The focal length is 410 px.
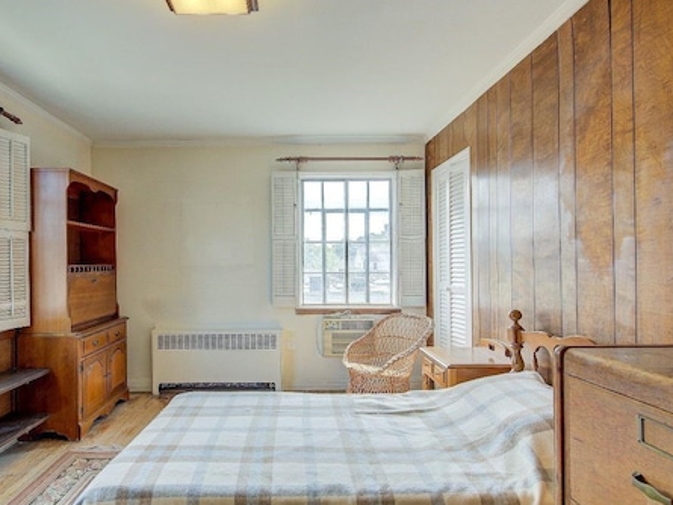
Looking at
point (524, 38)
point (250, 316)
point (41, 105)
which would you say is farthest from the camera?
point (250, 316)

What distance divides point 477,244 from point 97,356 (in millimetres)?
3121

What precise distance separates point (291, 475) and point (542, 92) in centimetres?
231

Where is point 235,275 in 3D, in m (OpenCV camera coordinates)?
(-1.07, 0.25, 4.14)

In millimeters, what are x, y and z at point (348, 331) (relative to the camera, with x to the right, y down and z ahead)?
(94, 803, 4161)

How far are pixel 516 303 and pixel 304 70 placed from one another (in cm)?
199

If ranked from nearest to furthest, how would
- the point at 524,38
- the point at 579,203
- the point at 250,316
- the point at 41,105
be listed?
the point at 579,203 < the point at 524,38 < the point at 41,105 < the point at 250,316

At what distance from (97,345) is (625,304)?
342cm

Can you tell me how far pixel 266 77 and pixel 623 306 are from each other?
236cm

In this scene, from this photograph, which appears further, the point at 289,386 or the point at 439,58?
the point at 289,386

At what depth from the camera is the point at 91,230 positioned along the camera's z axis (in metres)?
3.69

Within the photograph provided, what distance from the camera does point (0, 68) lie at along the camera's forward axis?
243cm

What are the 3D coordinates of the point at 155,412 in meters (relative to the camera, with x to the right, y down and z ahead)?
(-1.62, 1.42, 3.41)

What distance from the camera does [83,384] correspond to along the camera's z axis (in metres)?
2.85

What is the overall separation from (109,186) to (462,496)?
368cm

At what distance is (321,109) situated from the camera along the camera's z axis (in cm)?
345

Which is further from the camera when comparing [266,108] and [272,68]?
[266,108]

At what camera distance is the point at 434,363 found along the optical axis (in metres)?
2.81

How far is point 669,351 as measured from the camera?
0.97 meters

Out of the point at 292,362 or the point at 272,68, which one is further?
the point at 292,362

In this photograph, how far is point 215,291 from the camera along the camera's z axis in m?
4.12

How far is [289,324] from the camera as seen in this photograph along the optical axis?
4.18 m

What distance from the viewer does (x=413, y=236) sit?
14.0 ft
